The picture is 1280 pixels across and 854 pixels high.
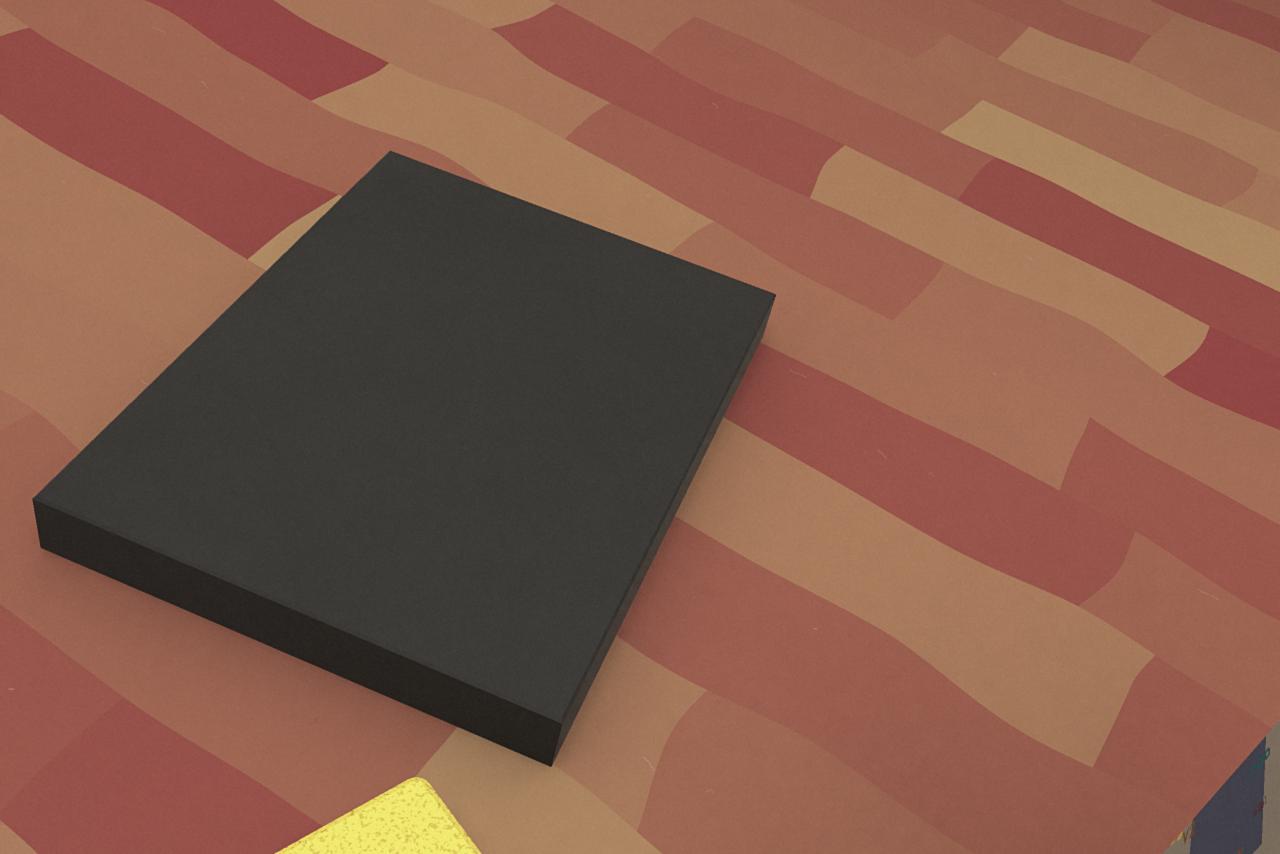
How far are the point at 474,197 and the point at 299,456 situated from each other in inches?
5.60

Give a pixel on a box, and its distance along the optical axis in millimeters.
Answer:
(424, 449), 396 millimeters

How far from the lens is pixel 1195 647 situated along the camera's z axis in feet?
1.396

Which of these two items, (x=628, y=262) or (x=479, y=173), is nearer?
(x=628, y=262)

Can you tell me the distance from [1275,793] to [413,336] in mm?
289

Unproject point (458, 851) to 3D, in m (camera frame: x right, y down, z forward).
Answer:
(-0.039, 0.090, 0.293)

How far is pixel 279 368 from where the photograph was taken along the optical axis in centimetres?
40.9

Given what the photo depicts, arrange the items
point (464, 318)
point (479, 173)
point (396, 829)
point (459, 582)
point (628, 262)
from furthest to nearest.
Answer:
point (479, 173), point (628, 262), point (464, 318), point (459, 582), point (396, 829)

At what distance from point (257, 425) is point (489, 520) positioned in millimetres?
72

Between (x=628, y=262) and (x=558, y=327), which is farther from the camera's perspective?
(x=628, y=262)

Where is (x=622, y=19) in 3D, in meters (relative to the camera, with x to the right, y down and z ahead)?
(-0.008, -0.193, 0.651)

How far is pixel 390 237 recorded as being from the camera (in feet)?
1.521

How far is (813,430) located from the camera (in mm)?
465

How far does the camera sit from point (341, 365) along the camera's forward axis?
415 mm

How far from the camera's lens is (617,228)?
20.80 inches

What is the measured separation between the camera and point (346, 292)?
43.9cm

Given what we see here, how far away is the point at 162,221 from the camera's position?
1.578 feet

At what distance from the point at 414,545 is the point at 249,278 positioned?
14.7cm
